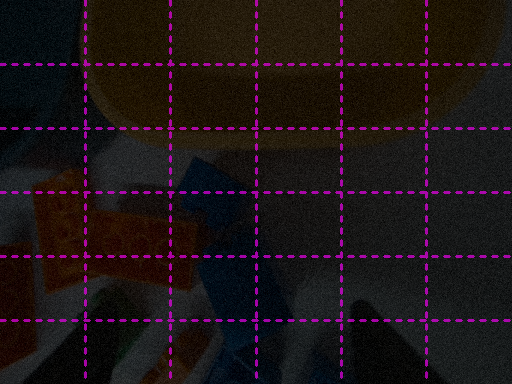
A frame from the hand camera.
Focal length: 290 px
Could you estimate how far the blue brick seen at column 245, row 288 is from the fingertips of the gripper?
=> 3.7 centimetres
